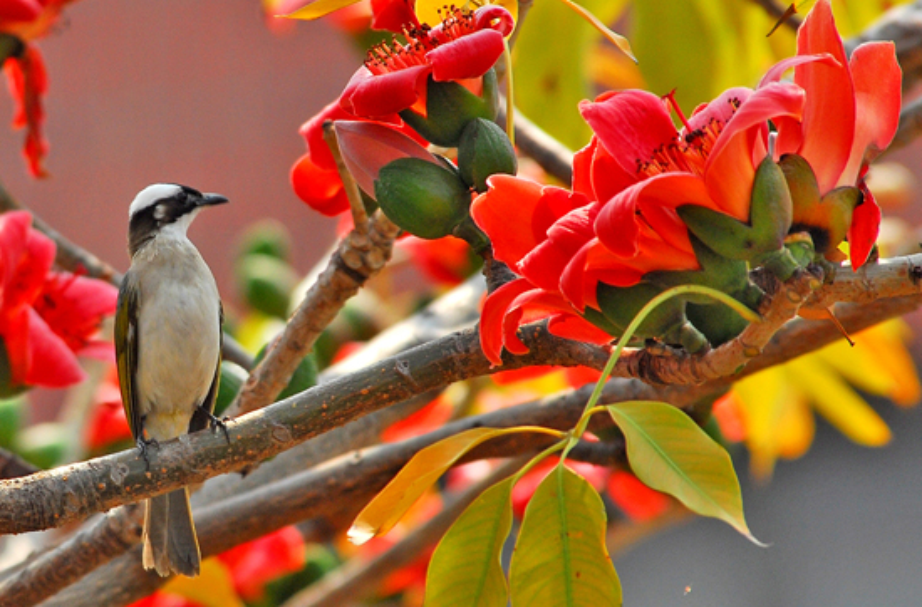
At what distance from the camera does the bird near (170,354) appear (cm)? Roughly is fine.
69
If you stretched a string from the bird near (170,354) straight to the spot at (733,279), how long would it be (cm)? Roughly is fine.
39
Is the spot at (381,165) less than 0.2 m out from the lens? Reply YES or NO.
NO
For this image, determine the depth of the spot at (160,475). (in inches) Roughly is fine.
15
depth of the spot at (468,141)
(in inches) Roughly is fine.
16
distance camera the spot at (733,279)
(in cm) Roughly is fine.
36
